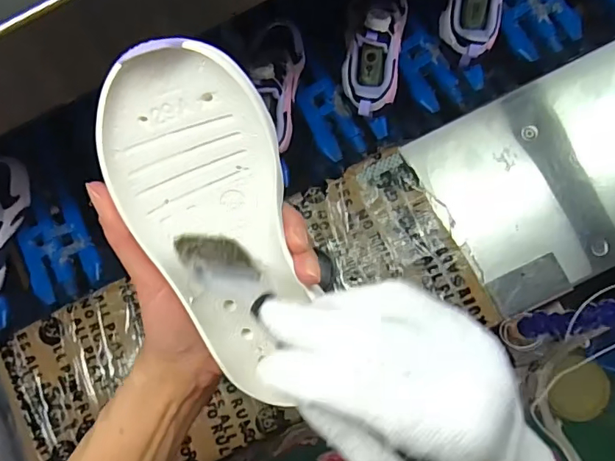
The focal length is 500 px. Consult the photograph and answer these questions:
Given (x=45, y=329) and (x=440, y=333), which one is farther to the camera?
(x=45, y=329)

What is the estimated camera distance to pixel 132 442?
287 millimetres

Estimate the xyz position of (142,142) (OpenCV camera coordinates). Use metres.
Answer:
(-0.079, -0.042, 0.239)

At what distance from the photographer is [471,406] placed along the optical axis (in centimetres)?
19.2

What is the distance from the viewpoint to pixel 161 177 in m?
0.251

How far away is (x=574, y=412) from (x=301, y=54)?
21.68 inches

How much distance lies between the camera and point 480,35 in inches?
23.17

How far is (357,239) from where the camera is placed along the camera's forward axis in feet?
1.974

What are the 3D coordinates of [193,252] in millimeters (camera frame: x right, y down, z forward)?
(-59, 11, 258)

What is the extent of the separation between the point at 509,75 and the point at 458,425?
0.793 metres

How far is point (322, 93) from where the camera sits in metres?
0.670

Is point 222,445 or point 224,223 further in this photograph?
point 222,445

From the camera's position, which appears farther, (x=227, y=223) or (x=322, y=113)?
(x=322, y=113)

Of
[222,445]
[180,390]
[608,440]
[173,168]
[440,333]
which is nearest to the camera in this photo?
[440,333]

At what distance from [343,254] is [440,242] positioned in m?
0.114

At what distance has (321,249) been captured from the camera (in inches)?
23.54

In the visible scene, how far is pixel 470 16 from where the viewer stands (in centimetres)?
59.8

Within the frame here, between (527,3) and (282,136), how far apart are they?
36.5 cm

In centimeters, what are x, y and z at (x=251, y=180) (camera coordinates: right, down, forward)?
(-2.9, -2.6, 25.8)

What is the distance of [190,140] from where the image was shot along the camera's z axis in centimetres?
24.5

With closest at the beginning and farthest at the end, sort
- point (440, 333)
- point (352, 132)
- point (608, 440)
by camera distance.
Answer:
point (440, 333) → point (352, 132) → point (608, 440)

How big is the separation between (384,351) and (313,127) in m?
0.494

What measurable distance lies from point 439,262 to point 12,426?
0.551m
